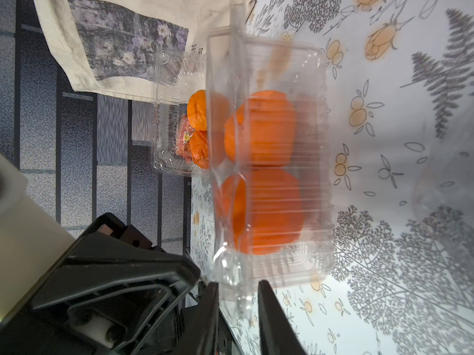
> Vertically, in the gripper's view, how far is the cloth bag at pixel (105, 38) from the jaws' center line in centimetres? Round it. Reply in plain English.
The up/down offset of the cloth bag at pixel (105, 38) from the tool axis, in the gripper's frame, is 14 centimetres up.
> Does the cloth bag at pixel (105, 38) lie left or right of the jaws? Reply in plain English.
For alignment with the cloth bag at pixel (105, 38), the direction of travel is left.
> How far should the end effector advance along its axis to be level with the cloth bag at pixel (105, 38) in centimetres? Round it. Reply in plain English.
The axial distance from the jaws to the cloth bag at pixel (105, 38) is 33 centimetres.
